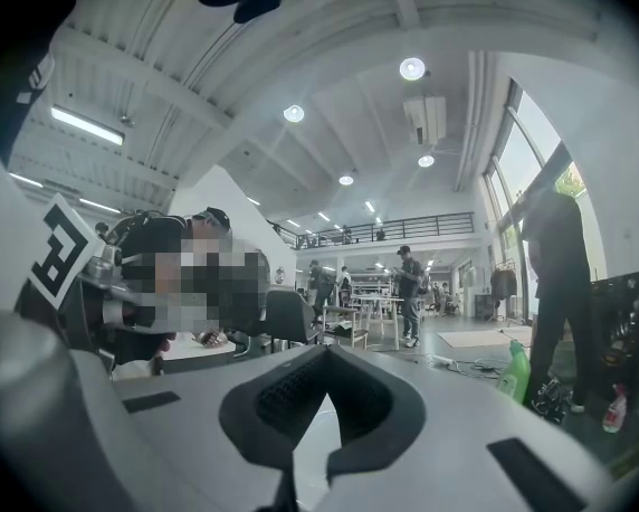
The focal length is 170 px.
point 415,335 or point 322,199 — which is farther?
point 322,199

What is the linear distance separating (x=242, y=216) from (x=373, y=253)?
4.438 m

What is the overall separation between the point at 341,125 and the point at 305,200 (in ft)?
13.075

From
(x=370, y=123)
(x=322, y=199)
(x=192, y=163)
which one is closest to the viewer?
(x=192, y=163)

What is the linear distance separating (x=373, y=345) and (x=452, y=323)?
2987mm

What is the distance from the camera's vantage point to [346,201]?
714.9 cm

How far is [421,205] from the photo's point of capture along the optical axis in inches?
217.70

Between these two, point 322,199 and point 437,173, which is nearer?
point 437,173

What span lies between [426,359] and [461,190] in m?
6.095

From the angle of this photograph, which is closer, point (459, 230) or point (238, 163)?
point (459, 230)

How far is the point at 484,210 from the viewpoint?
11.622 feet

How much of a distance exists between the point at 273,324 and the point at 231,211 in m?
3.492

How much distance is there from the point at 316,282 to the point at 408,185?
532.6cm

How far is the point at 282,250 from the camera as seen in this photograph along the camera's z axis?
5420 millimetres

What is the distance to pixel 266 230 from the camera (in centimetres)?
489.3

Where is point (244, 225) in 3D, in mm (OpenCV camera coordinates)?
(-1951, -798, 4185)

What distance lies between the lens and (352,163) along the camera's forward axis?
6.226 metres

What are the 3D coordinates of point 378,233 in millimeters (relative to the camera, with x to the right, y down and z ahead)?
(2299, -915, 6371)

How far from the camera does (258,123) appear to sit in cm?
136.2

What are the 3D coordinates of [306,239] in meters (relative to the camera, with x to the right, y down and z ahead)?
(-0.617, -0.776, 8.045)

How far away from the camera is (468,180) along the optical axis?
4.114 meters

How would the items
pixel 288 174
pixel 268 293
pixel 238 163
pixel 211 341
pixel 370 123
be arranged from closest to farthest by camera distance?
1. pixel 211 341
2. pixel 268 293
3. pixel 370 123
4. pixel 238 163
5. pixel 288 174

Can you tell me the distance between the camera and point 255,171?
648.3 cm
